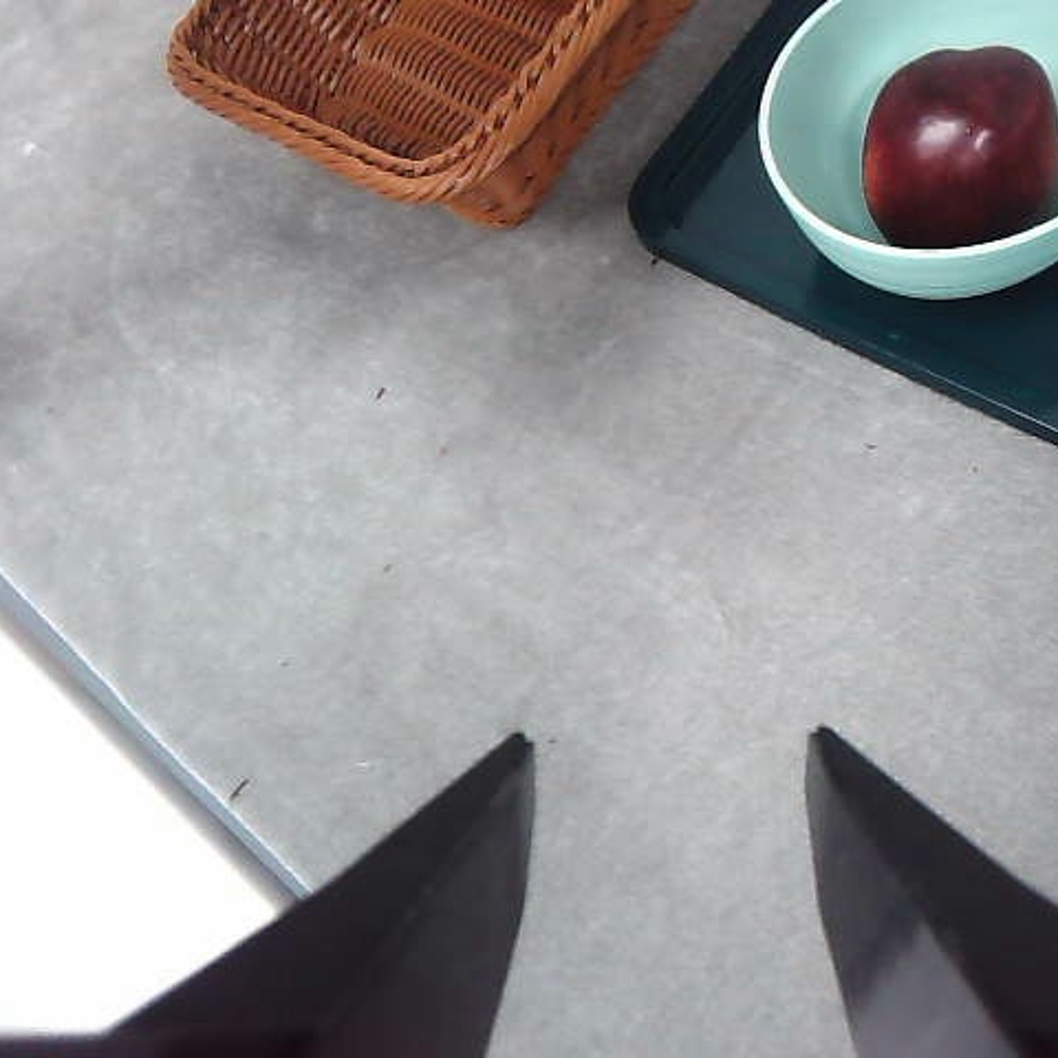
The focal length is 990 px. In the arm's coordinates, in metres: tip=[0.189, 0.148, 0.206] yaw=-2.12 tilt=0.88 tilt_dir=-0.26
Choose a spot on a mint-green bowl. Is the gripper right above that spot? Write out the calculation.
Mint-green bowl: pixel (825, 100)
Where the gripper would land: (872, 910)
Offset right in the picture ~ 0.012 m (measured in the arm's xy plane; from this camera angle, the point appears left of the landing spot)
Offset up in the picture ~ 0.254 m
Picture right, in the arm's axes = (cos(yaw), sin(yaw)) = (cos(-2.12), sin(-2.12)) = (-0.522, -0.853)
Picture up, in the arm's axes = (-sin(yaw), cos(yaw)) = (0.853, -0.522)
Move = offset right * picture right + offset up * picture up = 0.012 * (-0.522, -0.853) + 0.254 * (0.853, -0.522) = (0.210, -0.143) m
New position = tip + move = (0.189, 0.148) + (0.210, -0.143) = (0.399, 0.005) m
Length of the move = sqrt(0.210**2 + (-0.143)**2) = 0.254 m
Lined up (within 0.02 m)? 0.254 >= 0.02, so no
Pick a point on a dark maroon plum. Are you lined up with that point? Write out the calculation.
Dark maroon plum: pixel (957, 144)
Where the gripper would land: (872, 910)
Offset right in the picture ~ 0.051 m
Offset up in the picture ~ 0.206 m
Picture right, in the arm's axes = (cos(yaw), sin(yaw)) = (cos(-2.12), sin(-2.12)) = (-0.522, -0.853)
Picture up, in the arm's axes = (-sin(yaw), cos(yaw)) = (0.853, -0.522)
Move = offset right * picture right + offset up * picture up = 0.051 * (-0.522, -0.853) + 0.206 * (0.853, -0.522) = (0.149, -0.151) m
New position = tip + move = (0.189, 0.148) + (0.149, -0.151) = (0.338, -0.003) m
Length of the move = sqrt(0.149**2 + (-0.151)**2) = 0.212 m
Lined up (within 0.02 m)? 0.212 >= 0.02, so no
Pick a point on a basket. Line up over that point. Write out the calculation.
Basket: pixel (417, 91)
Where the gripper would land: (872, 910)
Offset right in the picture ~ -0.168 m
Offset up in the picture ~ 0.344 m
Picture right, in the arm's axes = (cos(yaw), sin(yaw)) = (cos(-2.12), sin(-2.12)) = (-0.522, -0.853)
Picture up, in the arm's axes = (-sin(yaw), cos(yaw)) = (0.853, -0.522)
Move = offset right * picture right + offset up * picture up = -0.168 * (-0.522, -0.853) + 0.344 * (0.853, -0.522) = (0.381, -0.036) m
New position = tip + move = (0.189, 0.148) + (0.381, -0.036) = (0.570, 0.112) m
Length of the move = sqrt(0.381**2 + (-0.036)**2) = 0.383 m
Already lined up (within 0.02 m)? 0.383 >= 0.02, so no
